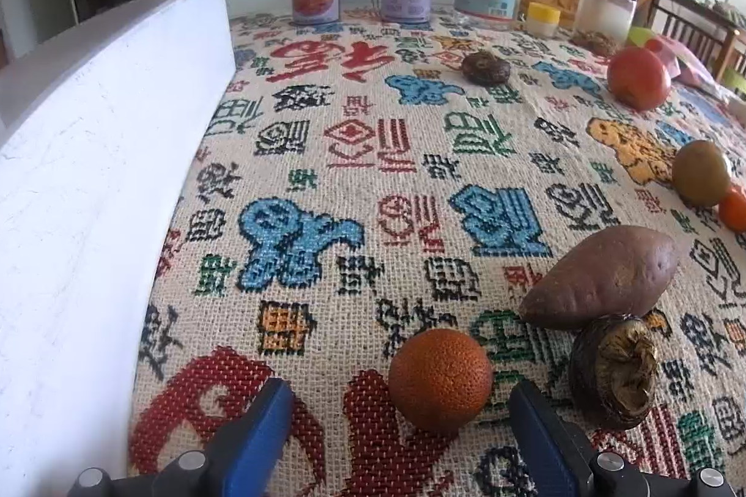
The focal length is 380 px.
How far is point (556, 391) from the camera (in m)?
0.128
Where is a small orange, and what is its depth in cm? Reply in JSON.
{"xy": [439, 377], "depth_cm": 10.5}
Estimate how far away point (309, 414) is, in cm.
11.9
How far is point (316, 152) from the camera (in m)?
0.205
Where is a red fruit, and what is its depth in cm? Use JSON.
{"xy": [640, 82], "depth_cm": 26.0}
